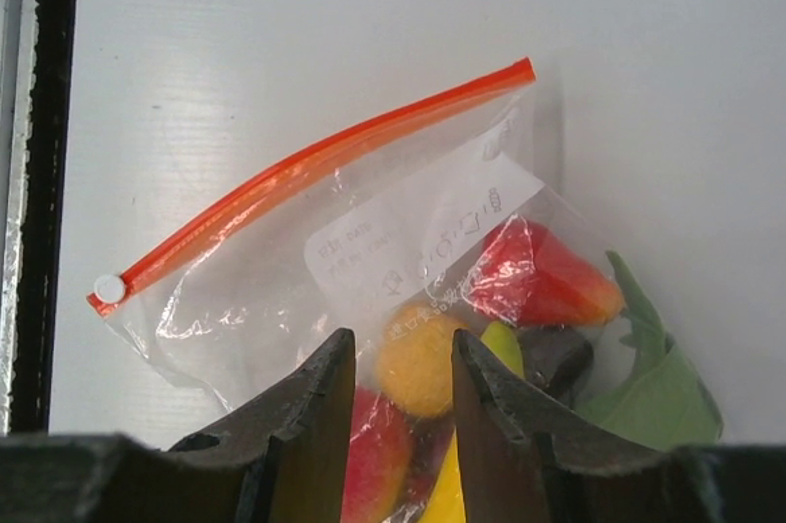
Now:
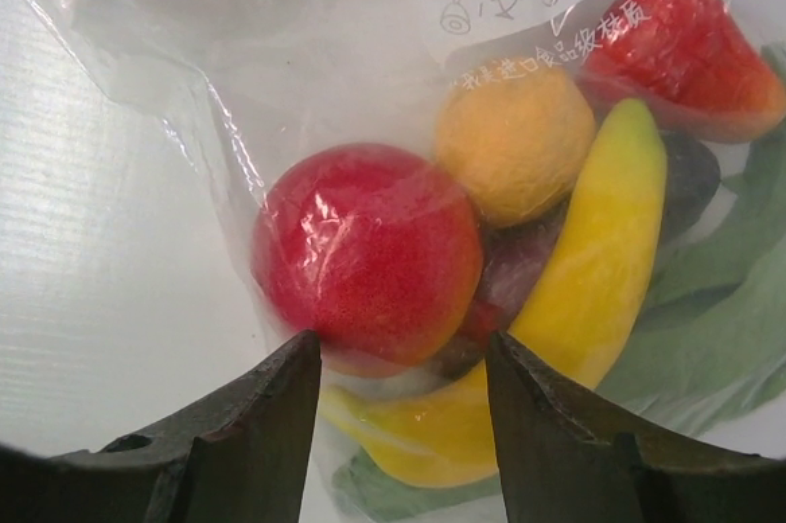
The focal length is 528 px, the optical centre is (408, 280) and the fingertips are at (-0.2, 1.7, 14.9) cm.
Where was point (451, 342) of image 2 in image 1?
[395, 512]
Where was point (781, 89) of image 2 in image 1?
[612, 280]
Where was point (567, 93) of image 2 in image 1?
[445, 331]
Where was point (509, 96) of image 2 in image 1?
[404, 344]
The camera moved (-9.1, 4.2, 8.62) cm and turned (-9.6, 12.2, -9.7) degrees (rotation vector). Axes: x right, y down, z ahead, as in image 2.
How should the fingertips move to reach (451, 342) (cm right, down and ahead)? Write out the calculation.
In image 1: (395, 512)
Lens distortion: small
With the camera's turn undone = (395, 512) rotated by (9.6, -12.2, 9.7) degrees = (253, 404)
Shift in x = 253 − 451 = -198 px
Pixels from centre = 253 − 408 = -155 px
Depth = (focal length × move right − pixels from centre × move ahead) ÷ shift = (528 × (-9.1) − (-155) × 8.62) ÷ (-198) = (-4804.8 − (-1336.1)) ÷ (-198) = -3468.7 ÷ (-198) = 17.5 cm
Right of the camera = (x − centre x) × depth ÷ focal length = (451 − 408) × 17.5 ÷ 528 = 1.4 cm
Down from the camera = (y − centre y) × depth ÷ focal length = (342 − 280) × 17.5 ÷ 528 = 2.1 cm
Offset = (right, down, depth) − fingertips = (1.4, 2.1, 17.5) − (-0.2, 1.7, 14.9) = (1.6, 0.4, 2.6) cm
Between the fingers? no
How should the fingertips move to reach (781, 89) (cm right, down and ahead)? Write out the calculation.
In image 1: (612, 280)
Lens distortion: small
With the camera's turn undone = (612, 280) rotated by (9.6, -12.2, 9.7) degrees = (497, 217)
Shift in x = 497 − 781 = -284 px
Pixels from centre = 497 − 408 = 89 px
Depth = (focal length × move right − pixels from centre × move ahead) ÷ shift = (528 × (-9.1) − 89 × 8.62) ÷ (-284) = (-4804.8 − 767.18) ÷ (-284) = -5571.98 ÷ (-284) = 19.6 cm
Right of the camera ≈ 14.1 cm
Down from the camera ≈ -7.2 cm
Offset = (right, down, depth) − fingertips = (14.1, -7.2, 19.6) − (-0.2, 1.7, 14.9) = (14.3, -8.9, 4.7) cm
Between the fingers? no
